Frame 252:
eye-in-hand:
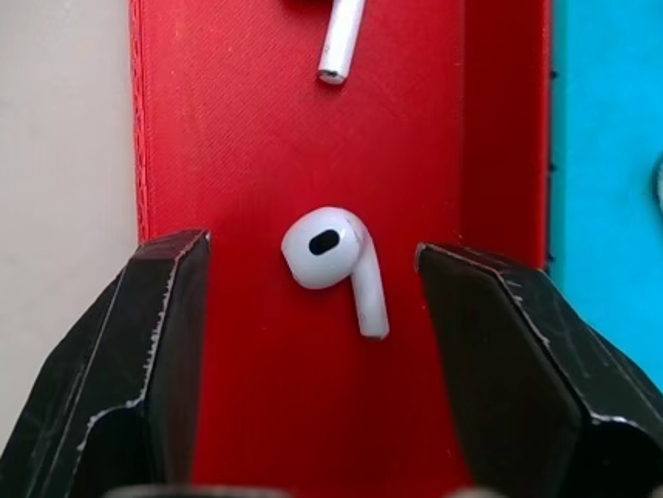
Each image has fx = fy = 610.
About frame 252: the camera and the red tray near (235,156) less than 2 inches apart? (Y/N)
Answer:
N
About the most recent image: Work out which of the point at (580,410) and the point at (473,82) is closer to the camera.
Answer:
the point at (580,410)
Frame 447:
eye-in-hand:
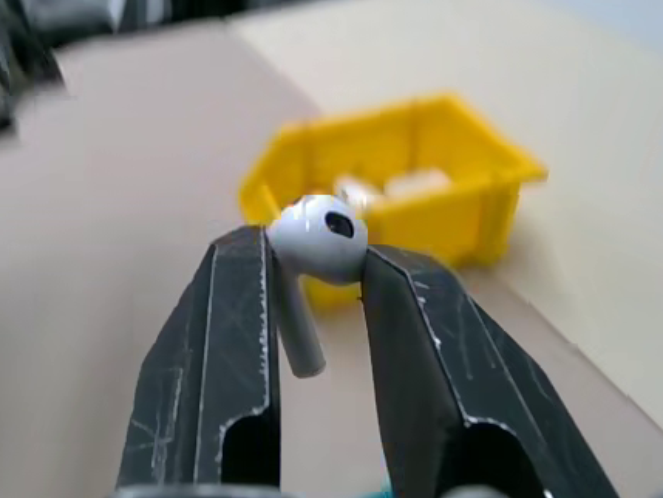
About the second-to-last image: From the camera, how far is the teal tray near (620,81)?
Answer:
6 inches
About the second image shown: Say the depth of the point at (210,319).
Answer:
3 inches
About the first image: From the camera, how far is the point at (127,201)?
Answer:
5 inches
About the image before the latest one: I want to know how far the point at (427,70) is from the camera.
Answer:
5 inches
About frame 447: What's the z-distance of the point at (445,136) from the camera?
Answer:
17 inches
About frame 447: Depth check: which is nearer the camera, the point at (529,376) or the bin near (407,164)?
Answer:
the point at (529,376)
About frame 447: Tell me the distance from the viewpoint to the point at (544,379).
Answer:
3 inches
